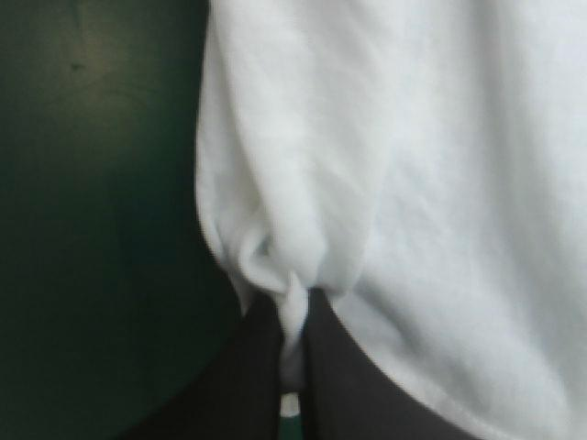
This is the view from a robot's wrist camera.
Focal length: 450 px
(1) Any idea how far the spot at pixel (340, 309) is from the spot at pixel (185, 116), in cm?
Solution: Looks like 5.5 centimetres.
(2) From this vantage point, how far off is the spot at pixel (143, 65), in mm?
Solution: Roughly 81 millimetres from the viewpoint.
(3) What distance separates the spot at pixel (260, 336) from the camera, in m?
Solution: About 0.088 metres from the camera.
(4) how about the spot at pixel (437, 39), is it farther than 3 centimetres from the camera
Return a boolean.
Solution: true
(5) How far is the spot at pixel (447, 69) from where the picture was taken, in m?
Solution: Looks like 0.084 metres.
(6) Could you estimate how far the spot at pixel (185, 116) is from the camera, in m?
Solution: Estimated at 0.085 metres.
